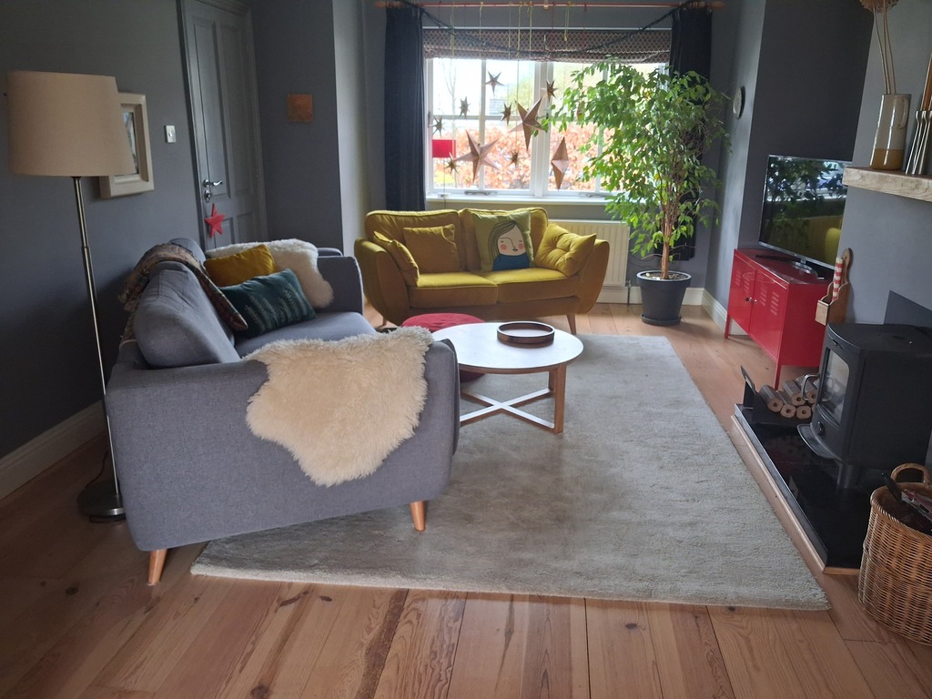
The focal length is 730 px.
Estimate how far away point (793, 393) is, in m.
3.490
